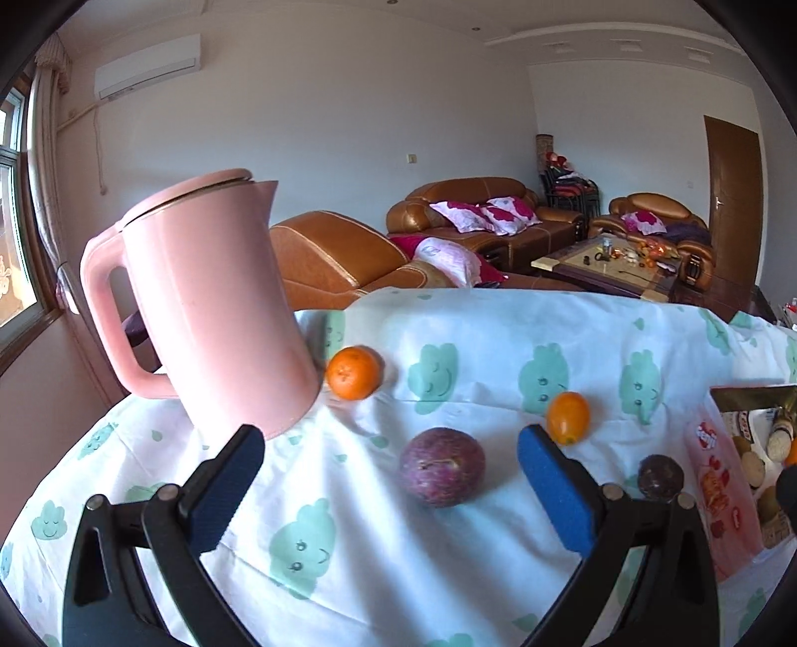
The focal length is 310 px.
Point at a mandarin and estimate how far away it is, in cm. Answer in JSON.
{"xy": [354, 372], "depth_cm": 25.7}
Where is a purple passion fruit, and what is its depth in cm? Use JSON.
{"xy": [443, 467], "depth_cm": 14.7}
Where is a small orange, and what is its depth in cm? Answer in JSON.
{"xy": [567, 417], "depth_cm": 18.1}
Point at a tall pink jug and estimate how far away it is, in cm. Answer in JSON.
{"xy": [214, 309], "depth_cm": 19.3}
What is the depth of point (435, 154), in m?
2.55
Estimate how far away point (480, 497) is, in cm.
16.7
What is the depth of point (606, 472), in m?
0.16
